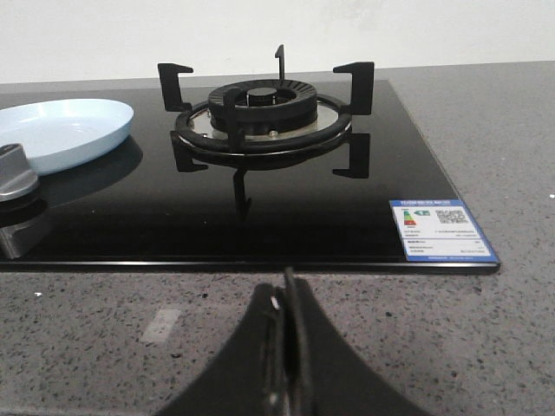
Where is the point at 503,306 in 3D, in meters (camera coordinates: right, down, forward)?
(0.109, 0.051, 0.205)

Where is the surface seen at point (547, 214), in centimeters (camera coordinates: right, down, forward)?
(17.4, 1.1, 27.5)

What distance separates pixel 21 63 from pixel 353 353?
0.807m

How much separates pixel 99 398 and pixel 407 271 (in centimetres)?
15.6

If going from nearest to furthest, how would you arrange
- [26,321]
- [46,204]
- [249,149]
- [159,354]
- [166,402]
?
[166,402]
[159,354]
[26,321]
[46,204]
[249,149]

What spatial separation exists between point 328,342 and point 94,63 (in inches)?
29.03

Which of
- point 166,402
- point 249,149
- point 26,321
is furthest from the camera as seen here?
point 249,149

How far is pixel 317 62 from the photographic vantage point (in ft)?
2.249

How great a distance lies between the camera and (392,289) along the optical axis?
218 mm

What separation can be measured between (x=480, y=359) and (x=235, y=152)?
0.246 meters

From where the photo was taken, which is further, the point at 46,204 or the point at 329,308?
the point at 46,204

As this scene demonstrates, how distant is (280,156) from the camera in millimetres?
365

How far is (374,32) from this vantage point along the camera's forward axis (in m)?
0.658

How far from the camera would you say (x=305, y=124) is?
16.08 inches

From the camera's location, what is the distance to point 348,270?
0.757 ft

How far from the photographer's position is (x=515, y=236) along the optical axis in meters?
0.255

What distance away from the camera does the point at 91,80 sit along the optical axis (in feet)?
2.358

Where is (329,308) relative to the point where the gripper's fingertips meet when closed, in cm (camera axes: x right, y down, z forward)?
(2.4, 2.2, 9.2)

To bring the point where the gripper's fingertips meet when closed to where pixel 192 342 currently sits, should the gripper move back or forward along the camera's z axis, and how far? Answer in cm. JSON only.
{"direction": "forward", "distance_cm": 7.8}

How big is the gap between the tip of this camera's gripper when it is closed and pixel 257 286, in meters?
0.014

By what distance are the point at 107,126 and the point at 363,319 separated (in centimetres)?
34.9

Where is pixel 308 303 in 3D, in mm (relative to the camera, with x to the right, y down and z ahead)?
(8, 24, 98)

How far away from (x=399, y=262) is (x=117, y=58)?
2.058ft

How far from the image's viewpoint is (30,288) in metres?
0.235

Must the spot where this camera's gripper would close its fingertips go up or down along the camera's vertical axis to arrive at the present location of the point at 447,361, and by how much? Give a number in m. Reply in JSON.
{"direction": "down", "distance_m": 0.036}

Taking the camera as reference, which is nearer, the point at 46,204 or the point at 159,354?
the point at 159,354

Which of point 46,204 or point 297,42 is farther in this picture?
point 297,42
